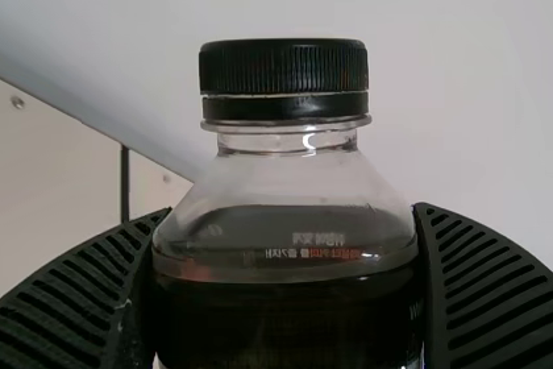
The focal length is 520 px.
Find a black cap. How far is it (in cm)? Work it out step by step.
Pixel: (277, 78)
Opposite edges: (282, 38), (285, 118)
Size in the image = sqrt((285 - 282)**2 + (118 - 38)**2) = 80 px
Real size ~ 1.5 cm
Distance from the camera = focal length * real size / size in the image = 520 * 1.5 / 80 = 9.8 cm
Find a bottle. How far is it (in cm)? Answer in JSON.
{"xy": [286, 311], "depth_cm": 9.3}
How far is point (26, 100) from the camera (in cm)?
57.1
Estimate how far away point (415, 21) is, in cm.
57.3
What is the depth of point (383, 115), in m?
0.71
